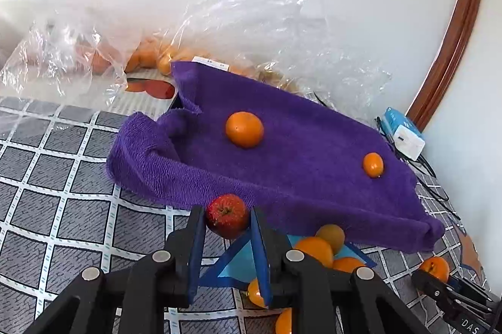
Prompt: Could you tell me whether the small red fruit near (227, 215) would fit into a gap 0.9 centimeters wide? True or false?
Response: false

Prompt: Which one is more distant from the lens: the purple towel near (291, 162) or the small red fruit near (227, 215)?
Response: Farther: the purple towel

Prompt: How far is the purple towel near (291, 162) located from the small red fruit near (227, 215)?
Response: The distance is about 6.4 inches.

